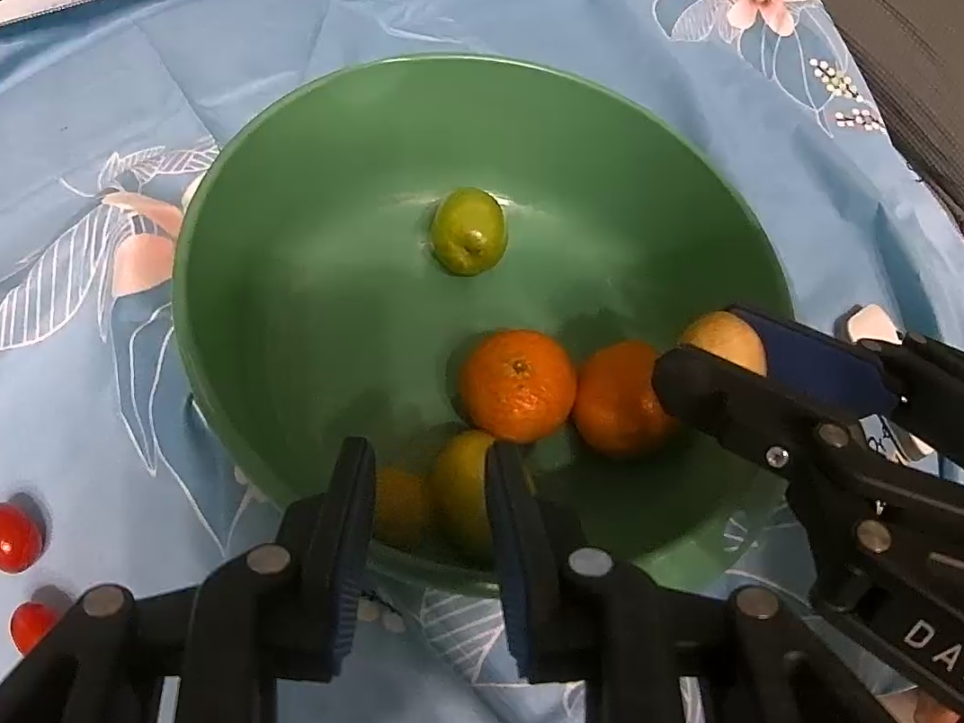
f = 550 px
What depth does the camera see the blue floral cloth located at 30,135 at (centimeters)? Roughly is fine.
28
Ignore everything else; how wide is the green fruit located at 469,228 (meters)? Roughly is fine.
0.03
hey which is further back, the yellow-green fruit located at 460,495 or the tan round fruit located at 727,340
yellow-green fruit
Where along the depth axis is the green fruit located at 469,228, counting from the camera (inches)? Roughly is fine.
9
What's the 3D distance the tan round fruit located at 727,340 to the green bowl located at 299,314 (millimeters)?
157
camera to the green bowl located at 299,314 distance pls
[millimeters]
217
